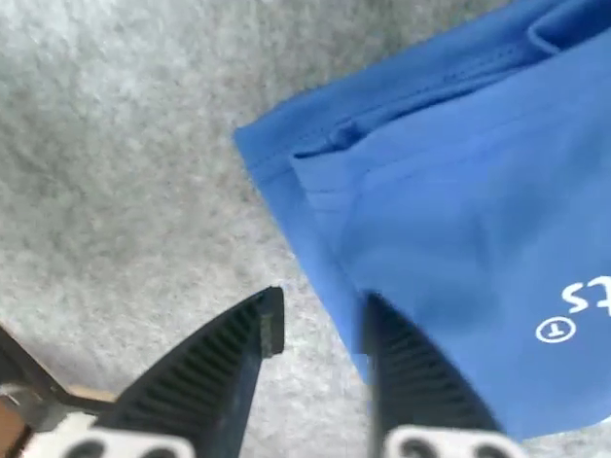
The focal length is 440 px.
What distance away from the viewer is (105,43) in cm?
14.0

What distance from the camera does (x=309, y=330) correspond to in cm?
20.3

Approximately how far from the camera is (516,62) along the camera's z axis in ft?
0.39

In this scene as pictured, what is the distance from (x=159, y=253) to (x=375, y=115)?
0.11 metres

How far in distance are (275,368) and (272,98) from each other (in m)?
0.14

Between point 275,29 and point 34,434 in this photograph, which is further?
point 34,434

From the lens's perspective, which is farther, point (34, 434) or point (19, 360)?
point (34, 434)

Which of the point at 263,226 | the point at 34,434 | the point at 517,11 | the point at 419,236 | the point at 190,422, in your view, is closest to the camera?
the point at 190,422

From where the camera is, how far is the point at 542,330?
0.15m

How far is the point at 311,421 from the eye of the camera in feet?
0.79

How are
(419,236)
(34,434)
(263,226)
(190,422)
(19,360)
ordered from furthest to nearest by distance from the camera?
(34,434)
(19,360)
(263,226)
(419,236)
(190,422)

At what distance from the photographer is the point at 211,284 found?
193mm

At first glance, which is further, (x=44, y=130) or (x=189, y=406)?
(x=44, y=130)

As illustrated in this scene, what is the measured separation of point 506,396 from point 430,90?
123mm

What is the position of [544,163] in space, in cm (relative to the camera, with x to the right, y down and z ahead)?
(7.2, -2.0, 13.1)

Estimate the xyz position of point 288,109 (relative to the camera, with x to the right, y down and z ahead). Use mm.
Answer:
(-5, -36, 131)

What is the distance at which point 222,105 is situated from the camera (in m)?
0.15

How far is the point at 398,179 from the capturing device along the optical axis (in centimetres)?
14.1

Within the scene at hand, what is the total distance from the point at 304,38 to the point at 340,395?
172 millimetres

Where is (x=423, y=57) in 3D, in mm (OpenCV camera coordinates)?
(33, -48, 122)

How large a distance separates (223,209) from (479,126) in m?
0.10

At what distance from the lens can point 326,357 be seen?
21.1 centimetres

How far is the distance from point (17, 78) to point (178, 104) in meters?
0.05
